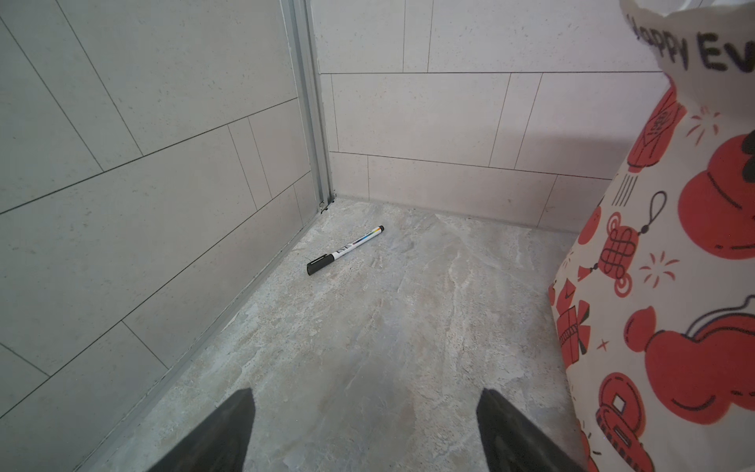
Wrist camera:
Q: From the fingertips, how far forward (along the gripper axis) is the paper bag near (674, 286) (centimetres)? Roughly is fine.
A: 6 centimetres.
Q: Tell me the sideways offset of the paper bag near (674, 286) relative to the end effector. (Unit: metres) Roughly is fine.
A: Right by 0.17 metres.
